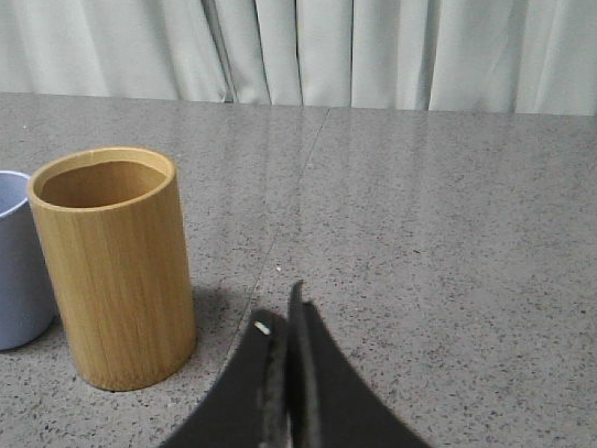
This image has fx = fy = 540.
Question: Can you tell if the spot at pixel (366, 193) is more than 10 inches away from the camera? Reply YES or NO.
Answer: YES.

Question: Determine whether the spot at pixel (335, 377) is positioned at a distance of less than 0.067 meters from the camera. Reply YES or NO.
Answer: NO.

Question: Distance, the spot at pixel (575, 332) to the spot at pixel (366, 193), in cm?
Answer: About 23.6 centimeters.

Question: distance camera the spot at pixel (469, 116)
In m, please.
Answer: About 0.738 meters.

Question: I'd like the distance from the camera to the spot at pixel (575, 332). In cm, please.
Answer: About 37.7 centimeters.

